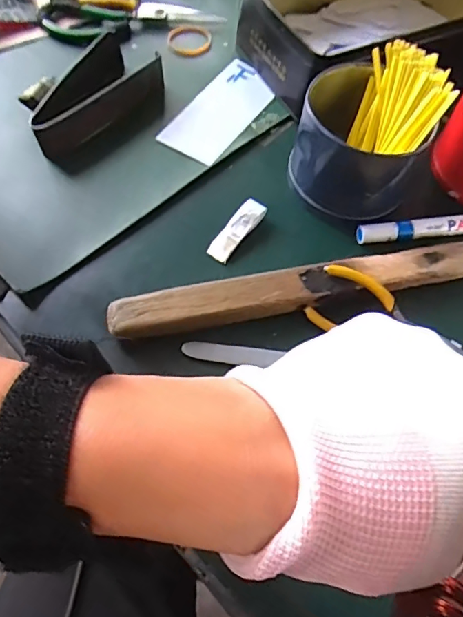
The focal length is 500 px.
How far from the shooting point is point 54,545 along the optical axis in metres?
0.139

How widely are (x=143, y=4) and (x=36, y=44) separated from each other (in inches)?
4.68

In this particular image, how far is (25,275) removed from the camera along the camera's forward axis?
14.21 inches

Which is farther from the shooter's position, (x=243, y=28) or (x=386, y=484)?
(x=243, y=28)

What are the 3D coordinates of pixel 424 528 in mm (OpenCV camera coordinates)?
(57, 66, 148)

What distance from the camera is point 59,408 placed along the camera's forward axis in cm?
13.8

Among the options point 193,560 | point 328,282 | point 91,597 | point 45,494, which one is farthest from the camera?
point 91,597

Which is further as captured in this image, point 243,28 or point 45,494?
point 243,28

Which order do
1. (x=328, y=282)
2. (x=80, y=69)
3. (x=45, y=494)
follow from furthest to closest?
(x=80, y=69) → (x=328, y=282) → (x=45, y=494)

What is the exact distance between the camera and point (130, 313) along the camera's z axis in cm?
33.7

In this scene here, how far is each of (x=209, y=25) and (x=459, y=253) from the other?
13.86 inches

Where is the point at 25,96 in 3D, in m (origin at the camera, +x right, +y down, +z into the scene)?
(-0.178, -0.184, 0.430)

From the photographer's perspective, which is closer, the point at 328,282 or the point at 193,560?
the point at 193,560

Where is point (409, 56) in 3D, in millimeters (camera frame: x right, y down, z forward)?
(132, -188, 369)

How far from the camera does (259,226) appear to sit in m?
0.407

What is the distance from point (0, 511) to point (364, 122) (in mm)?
374

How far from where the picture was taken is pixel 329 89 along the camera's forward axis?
0.387 m

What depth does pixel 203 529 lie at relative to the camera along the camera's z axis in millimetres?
135

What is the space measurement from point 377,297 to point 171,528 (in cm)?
26.0

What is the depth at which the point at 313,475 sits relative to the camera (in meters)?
0.139

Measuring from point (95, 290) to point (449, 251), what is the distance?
0.268 meters

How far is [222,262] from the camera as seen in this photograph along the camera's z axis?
387mm

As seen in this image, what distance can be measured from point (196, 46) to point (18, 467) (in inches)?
19.22
